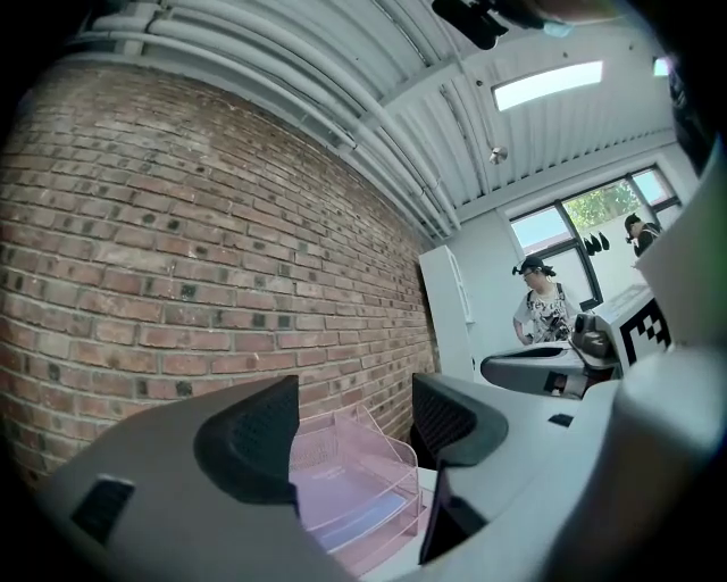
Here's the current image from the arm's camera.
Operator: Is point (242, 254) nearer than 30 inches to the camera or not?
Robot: yep
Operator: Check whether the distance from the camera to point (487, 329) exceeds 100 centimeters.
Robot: yep
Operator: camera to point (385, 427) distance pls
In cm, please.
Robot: 67.6 centimeters
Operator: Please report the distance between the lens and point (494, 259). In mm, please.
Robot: 1928 millimeters
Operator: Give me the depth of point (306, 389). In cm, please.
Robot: 48.5 centimeters
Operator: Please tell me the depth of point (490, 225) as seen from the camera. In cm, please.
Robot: 202.3 centimeters
